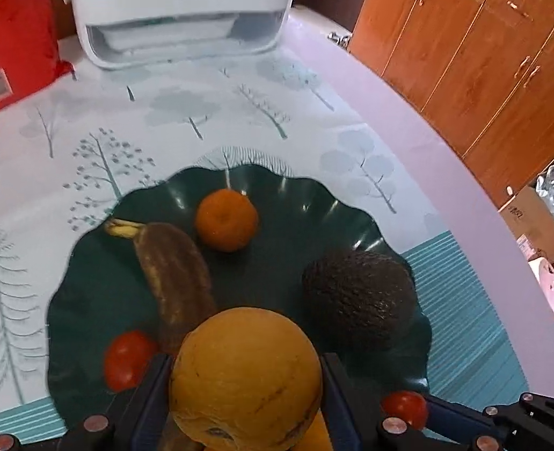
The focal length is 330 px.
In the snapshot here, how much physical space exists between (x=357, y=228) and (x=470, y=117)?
5.299ft

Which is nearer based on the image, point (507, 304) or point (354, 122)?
point (507, 304)

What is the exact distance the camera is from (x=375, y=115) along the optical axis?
0.372 m

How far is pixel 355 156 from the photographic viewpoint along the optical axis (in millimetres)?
317

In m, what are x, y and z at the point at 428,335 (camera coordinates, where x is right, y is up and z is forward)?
(0.103, -0.069, 0.195)

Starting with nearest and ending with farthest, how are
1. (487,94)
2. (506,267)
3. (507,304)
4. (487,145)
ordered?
(507,304)
(506,267)
(487,94)
(487,145)

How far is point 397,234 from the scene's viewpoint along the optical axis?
274 millimetres

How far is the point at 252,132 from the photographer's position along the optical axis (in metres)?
0.303

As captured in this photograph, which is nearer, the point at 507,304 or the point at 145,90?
the point at 507,304

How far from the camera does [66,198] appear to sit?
225 millimetres

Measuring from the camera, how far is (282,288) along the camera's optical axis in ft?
0.696

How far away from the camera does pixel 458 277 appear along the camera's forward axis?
0.266 metres

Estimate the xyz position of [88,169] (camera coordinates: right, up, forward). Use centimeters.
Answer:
(-15.5, 5.2, 24.3)

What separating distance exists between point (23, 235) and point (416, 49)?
192.2 cm

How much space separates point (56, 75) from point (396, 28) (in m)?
1.848

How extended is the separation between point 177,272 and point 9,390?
0.469 feet

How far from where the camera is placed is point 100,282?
0.176 m

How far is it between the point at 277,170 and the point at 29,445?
0.259m

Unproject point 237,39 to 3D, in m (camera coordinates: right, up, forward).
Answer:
(-0.043, 0.242, 0.376)

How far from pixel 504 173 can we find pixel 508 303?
1447mm

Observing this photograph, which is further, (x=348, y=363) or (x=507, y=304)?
(x=507, y=304)

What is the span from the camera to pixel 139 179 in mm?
248

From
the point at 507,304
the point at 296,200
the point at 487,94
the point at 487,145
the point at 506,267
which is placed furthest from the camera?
the point at 487,145
